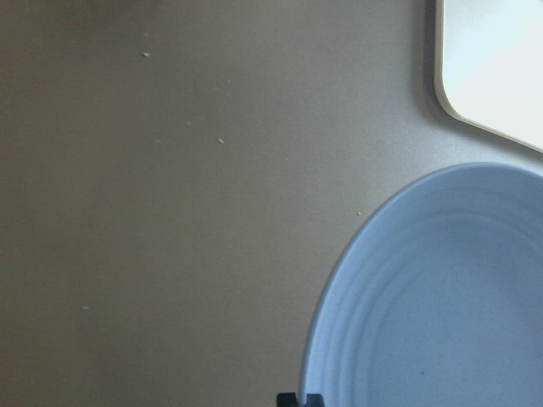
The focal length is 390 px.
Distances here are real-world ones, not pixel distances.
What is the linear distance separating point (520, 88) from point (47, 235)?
19.43 inches

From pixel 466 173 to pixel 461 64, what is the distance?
0.858 ft

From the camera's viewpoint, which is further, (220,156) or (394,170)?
(394,170)

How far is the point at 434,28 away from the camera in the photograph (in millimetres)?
386

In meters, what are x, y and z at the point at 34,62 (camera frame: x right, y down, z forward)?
(-0.126, -0.076, 0.208)

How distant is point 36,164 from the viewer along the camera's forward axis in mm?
205

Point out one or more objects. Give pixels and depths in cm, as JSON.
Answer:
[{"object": "plate", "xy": [441, 298], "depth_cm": 19.8}]

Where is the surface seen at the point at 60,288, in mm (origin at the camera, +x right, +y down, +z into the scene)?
(-111, 44, 207)

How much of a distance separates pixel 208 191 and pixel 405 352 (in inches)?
5.77

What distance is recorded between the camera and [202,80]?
0.844ft

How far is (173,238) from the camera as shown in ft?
0.786

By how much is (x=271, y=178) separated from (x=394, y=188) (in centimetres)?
12.1

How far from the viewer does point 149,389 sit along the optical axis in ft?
0.742

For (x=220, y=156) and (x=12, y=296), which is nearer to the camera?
(x=12, y=296)

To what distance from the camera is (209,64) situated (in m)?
0.261

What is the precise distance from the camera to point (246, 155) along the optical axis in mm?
269

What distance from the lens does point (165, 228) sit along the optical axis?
23.8cm

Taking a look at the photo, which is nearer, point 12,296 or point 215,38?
point 12,296
